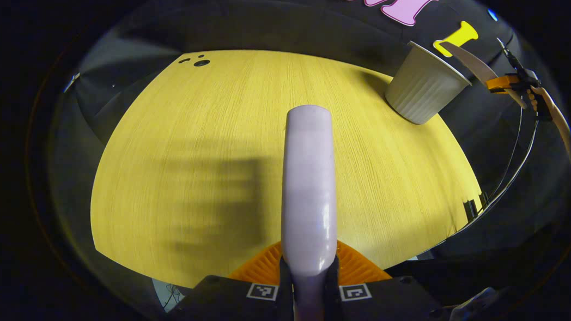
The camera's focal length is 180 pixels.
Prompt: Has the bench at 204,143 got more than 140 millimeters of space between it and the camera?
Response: yes

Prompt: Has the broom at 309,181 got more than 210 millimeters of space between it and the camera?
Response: no

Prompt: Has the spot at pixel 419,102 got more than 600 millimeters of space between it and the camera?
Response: no

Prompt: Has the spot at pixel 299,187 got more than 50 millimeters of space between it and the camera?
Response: yes

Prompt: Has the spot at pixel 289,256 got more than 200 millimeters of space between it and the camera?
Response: no

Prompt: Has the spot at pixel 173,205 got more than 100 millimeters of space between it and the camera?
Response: yes

